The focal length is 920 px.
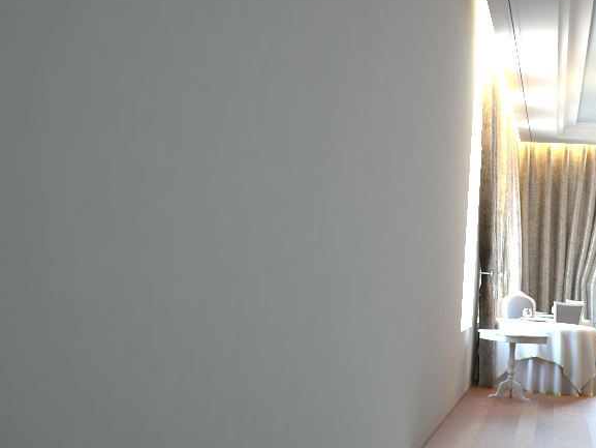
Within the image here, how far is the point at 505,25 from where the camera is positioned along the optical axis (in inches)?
378

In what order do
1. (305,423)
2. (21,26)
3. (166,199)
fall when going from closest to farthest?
1. (21,26)
2. (166,199)
3. (305,423)

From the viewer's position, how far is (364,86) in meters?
4.60

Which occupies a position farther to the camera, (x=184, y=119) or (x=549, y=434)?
(x=549, y=434)

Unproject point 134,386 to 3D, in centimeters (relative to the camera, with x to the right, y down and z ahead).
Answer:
(-40, 39, 227)

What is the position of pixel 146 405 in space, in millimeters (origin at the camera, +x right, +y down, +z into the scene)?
(-380, 452, 2343)

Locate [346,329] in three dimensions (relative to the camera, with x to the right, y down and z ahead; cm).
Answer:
(24, 52, 454)

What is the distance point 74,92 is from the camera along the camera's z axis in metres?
1.89

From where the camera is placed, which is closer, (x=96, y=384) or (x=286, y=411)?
(x=96, y=384)

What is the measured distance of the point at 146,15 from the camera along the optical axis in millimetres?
2182

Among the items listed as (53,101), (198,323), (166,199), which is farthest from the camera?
(198,323)

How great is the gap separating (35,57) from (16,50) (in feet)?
0.22

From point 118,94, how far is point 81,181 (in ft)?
0.81

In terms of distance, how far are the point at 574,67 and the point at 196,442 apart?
34.8ft

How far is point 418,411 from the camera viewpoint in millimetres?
7236

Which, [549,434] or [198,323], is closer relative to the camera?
[198,323]

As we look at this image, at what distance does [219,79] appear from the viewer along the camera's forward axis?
267 cm

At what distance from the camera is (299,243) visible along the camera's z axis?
361cm

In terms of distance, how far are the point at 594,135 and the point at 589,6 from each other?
7645 millimetres

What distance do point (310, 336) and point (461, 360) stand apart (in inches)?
271

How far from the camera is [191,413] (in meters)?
2.64

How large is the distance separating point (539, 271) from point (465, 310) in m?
6.40

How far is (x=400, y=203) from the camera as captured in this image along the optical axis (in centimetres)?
586
